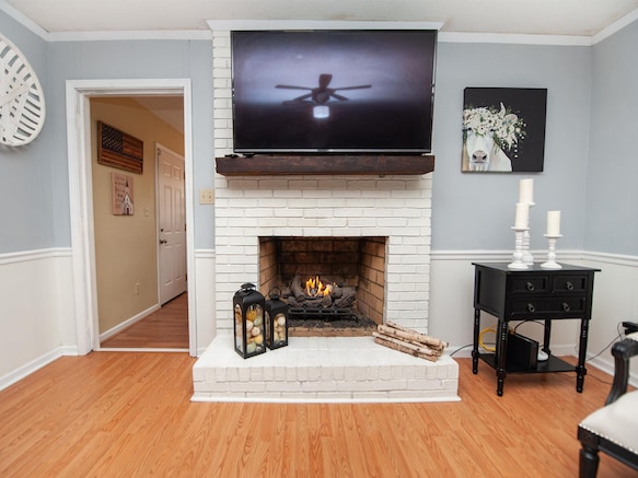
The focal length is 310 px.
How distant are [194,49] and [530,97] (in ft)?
7.82

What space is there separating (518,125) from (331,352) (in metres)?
2.02

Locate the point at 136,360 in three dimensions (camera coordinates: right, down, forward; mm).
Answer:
(-1343, 893, 2274)

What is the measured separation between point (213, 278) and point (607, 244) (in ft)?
9.02

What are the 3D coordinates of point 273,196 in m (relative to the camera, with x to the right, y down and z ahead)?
(-0.31, -0.28, 2.07)

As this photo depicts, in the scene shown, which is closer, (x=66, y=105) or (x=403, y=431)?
(x=403, y=431)

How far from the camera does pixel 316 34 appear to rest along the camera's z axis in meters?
1.85

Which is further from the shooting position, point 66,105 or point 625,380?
point 66,105

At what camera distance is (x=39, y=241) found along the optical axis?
84.4 inches

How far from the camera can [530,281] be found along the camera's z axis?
5.86 ft

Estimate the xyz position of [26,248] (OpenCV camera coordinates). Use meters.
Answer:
(-1.93, 0.07, 2.04)

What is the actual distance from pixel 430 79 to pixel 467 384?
1.90 metres

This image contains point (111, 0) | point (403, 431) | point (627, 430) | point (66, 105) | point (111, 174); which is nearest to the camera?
point (627, 430)

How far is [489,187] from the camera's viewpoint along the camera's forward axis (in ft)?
7.45

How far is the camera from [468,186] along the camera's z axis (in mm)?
2270

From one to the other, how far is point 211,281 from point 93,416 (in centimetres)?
99

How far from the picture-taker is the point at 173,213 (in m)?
4.10

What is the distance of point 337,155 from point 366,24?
919 mm

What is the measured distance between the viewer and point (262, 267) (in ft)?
7.25

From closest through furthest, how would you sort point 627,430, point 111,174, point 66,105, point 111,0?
point 627,430, point 111,0, point 66,105, point 111,174

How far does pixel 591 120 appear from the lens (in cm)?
226

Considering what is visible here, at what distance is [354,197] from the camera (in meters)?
2.08

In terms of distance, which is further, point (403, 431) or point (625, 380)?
point (403, 431)
